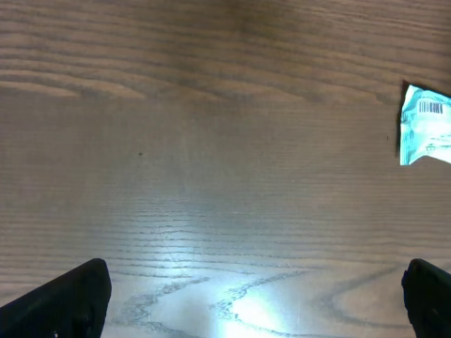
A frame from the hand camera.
- fingertips to the wipes packet under 20 centimeters?
(A) Yes
(B) No
- (B) No
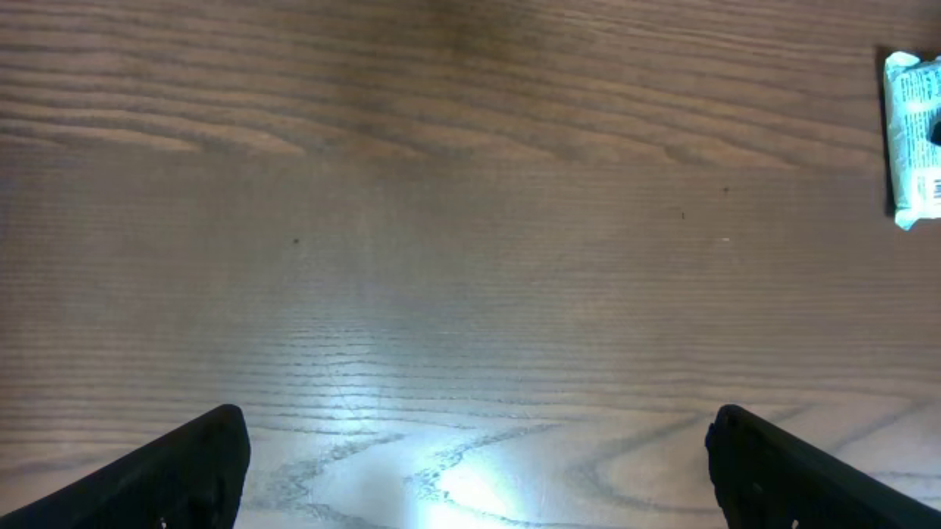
- fingertips to the wipes packet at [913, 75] under 30 centimeters?
(A) Yes
(B) No
- (B) No
